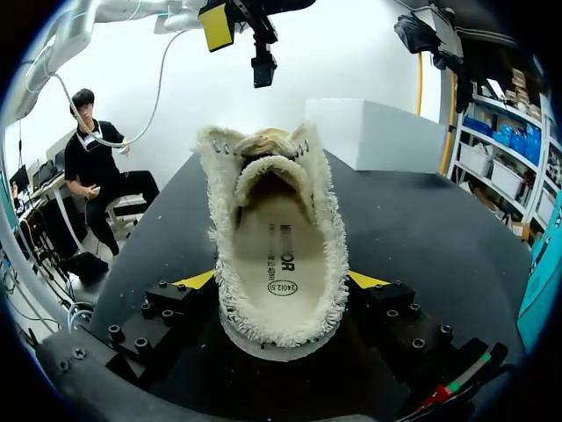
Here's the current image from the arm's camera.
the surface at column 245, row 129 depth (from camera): 141.1 cm.
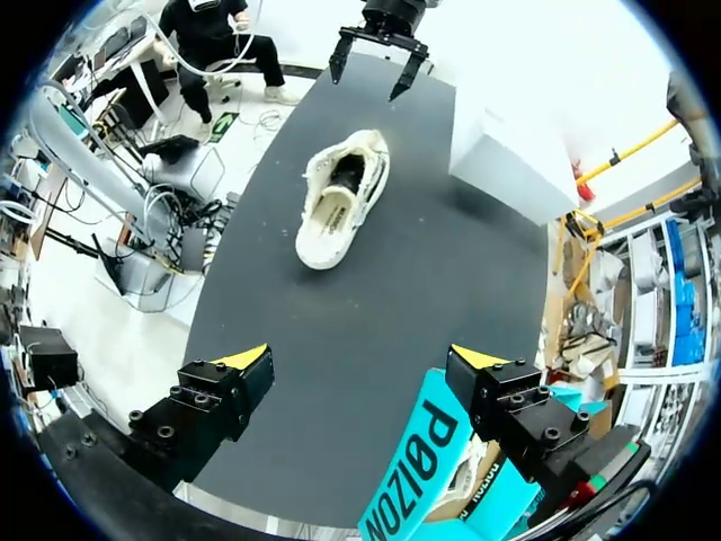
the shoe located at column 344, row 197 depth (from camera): 33.8 cm.
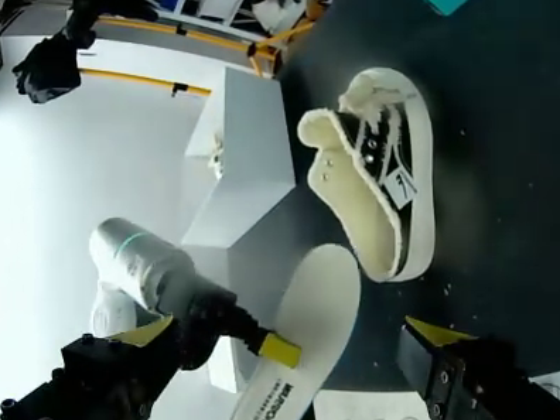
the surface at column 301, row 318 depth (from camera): 28.9 cm.
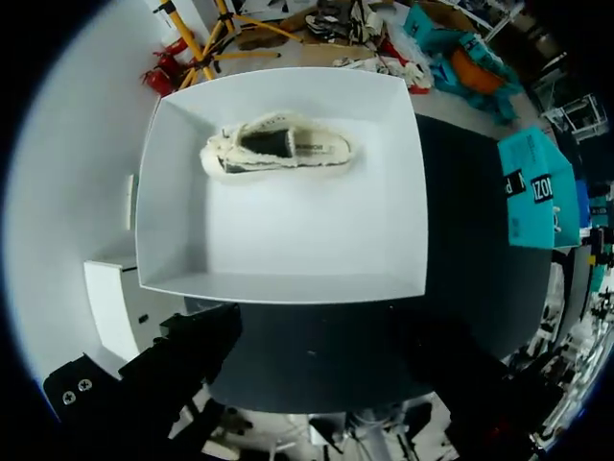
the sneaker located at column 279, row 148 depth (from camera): 28.4 cm.
